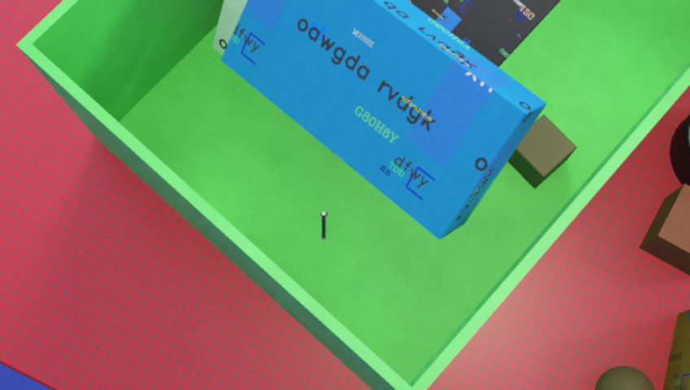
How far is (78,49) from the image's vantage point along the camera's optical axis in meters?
0.577

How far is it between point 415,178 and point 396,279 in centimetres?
15.3

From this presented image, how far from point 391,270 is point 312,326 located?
11.1 centimetres

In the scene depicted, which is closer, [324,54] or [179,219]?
[324,54]

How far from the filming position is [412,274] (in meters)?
0.666

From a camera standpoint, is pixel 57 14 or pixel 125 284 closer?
pixel 57 14

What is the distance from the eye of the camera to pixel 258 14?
558mm

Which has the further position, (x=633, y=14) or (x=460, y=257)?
(x=633, y=14)

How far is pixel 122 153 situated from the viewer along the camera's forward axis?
61.1cm

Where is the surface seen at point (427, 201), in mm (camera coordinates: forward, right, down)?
(529, 47, 3)

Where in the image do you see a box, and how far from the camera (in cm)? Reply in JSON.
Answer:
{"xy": [388, 97], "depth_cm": 52.6}

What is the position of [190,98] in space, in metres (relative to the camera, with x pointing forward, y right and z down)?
(0.700, -0.116, -0.072)

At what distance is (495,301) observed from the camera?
0.494 metres

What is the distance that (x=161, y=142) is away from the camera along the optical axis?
0.691 meters

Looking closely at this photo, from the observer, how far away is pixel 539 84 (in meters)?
0.702

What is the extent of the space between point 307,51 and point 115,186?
21.7 cm

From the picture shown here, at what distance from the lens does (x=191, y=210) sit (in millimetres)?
547

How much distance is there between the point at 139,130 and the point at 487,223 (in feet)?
0.874
